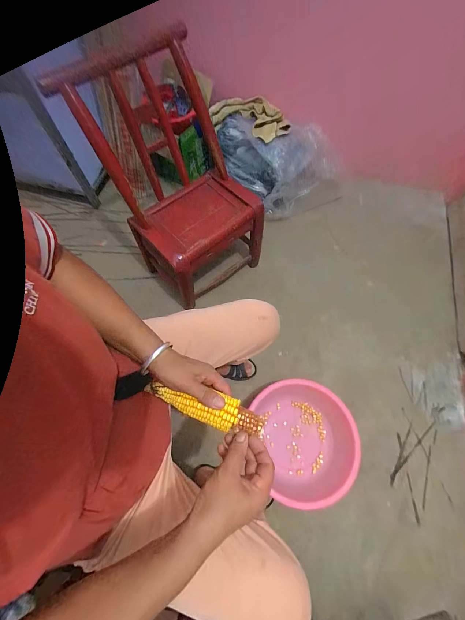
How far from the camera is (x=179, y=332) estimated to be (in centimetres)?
53.9

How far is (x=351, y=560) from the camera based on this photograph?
2.394 feet

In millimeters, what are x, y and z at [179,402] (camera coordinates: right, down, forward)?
(-79, 136, 380)

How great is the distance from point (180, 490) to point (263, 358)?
0.548 meters

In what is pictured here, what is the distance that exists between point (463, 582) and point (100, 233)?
1686 mm

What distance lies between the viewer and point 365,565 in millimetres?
720

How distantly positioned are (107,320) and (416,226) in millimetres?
1492

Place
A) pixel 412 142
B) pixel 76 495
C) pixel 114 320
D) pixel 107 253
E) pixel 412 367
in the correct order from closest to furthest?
pixel 76 495, pixel 114 320, pixel 412 367, pixel 107 253, pixel 412 142

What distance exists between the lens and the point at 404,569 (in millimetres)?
710

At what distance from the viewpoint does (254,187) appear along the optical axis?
111.6cm

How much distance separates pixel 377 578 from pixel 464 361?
76.2cm

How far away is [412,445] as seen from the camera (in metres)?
0.849

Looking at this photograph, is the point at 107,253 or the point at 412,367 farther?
the point at 107,253

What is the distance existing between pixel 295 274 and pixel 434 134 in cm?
87.3

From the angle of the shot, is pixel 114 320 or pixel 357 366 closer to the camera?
pixel 114 320

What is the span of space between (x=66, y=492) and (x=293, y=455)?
729 millimetres

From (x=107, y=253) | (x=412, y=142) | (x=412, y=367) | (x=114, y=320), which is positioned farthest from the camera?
(x=412, y=142)

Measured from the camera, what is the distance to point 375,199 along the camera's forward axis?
1368mm

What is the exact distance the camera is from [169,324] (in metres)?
0.547

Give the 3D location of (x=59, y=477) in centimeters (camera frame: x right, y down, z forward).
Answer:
(-15.9, 15.3, 23.6)

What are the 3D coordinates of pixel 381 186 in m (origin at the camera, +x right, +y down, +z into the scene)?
(0.774, -0.641, 1.336)

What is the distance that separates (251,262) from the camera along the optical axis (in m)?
1.092
